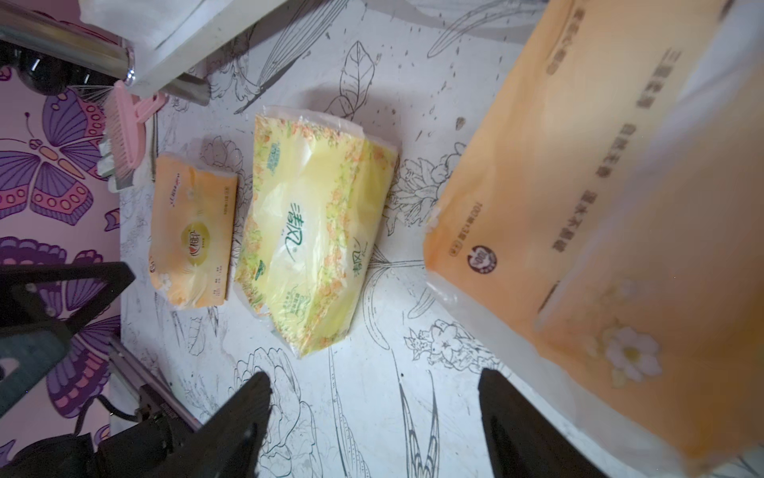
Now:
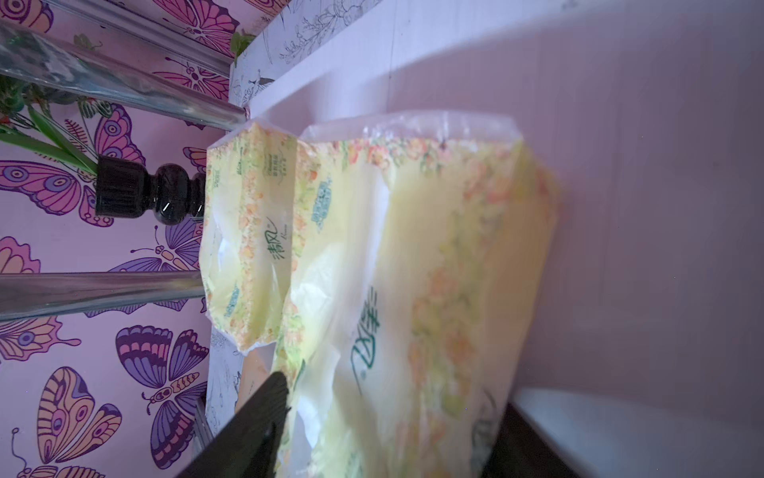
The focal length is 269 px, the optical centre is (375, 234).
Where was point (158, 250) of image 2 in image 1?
[33, 144]
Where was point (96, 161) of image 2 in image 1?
out of view
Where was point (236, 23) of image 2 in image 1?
out of view
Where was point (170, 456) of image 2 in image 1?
[78, 403]
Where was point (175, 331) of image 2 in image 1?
[69, 249]
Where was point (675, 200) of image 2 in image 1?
out of view
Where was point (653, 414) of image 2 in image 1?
out of view
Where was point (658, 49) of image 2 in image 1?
out of view
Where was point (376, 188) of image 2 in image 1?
moved
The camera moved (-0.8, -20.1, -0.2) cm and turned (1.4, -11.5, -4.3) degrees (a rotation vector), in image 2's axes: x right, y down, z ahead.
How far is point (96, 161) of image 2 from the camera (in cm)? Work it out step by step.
In image 1: out of view, so can't triangulate
Depth by eye ≈ 41.0 cm
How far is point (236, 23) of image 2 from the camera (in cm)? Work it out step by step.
In image 1: out of view, so can't triangulate
Depth by eye ≈ 48.5 cm
